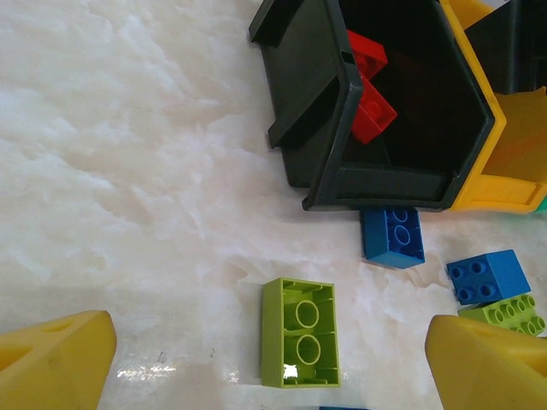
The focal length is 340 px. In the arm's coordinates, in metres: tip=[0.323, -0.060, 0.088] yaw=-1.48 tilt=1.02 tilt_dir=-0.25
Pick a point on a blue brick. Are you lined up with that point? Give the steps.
Blue brick: pixel (485, 278)
Spot straight below the gripper: (190, 349)
Offset right in the picture ≈ 0.196 m
Offset up in the picture ≈ 0.052 m
Picture right, in the arm's axes = (cos(yaw), sin(yaw)) = (cos(-1.48), sin(-1.48)) = (0.091, -0.996)
Picture up, in the arm's axes = (-sin(yaw), cos(yaw)) = (0.996, 0.091)
Move = offset right × picture right + offset up × picture up = 0.196 × (0.091, -0.996) + 0.052 × (0.996, 0.091) = (0.070, -0.190) m
New position = tip + move = (0.323, -0.060) + (0.070, -0.190) = (0.393, -0.250) m
Length of the move = √(0.070² + (-0.190)²) = 0.202 m
Lined up (within 0.02 m)? 0.202 ≥ 0.02, so no
